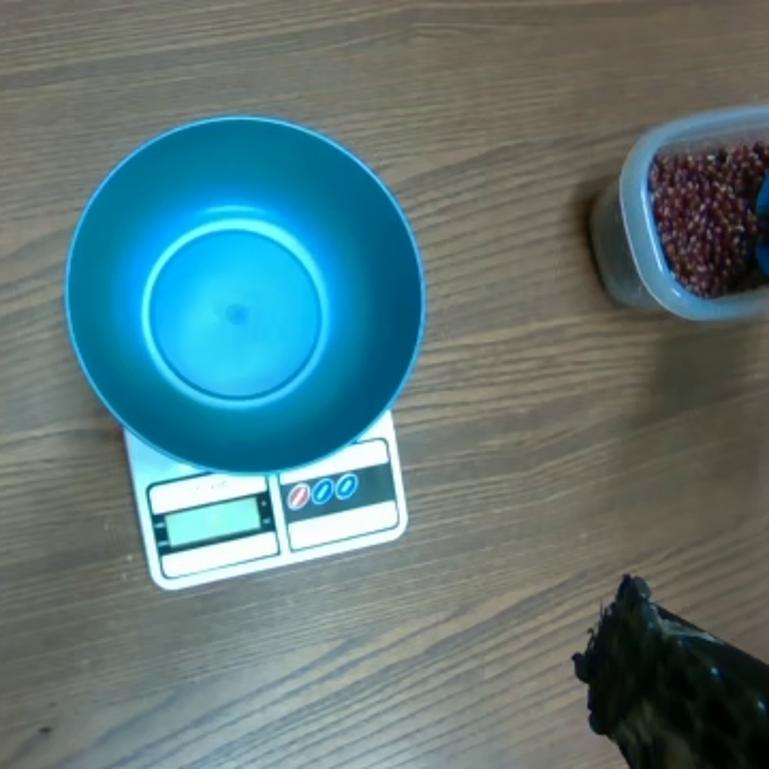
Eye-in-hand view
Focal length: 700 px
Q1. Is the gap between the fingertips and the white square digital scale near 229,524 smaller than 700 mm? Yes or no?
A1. yes

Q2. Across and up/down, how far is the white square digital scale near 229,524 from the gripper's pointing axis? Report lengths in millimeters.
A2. The gripper should go 30 mm to the left and 172 mm down.

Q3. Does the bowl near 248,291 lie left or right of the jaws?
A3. Pretty sure it's left.

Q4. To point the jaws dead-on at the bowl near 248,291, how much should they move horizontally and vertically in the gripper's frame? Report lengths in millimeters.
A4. The in-plane displacement from the gripper axis to the bowl near 248,291 amounts to 19 mm to the left and 51 mm down.

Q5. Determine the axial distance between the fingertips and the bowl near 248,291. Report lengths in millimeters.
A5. 297 mm.

